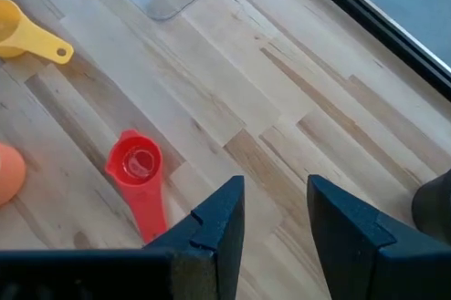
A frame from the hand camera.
**Should a person facing the camera turn right to look at the handle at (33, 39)?**
yes

**From the camera's viewpoint, on which side of the handle is the red cup located: right or left?**
right

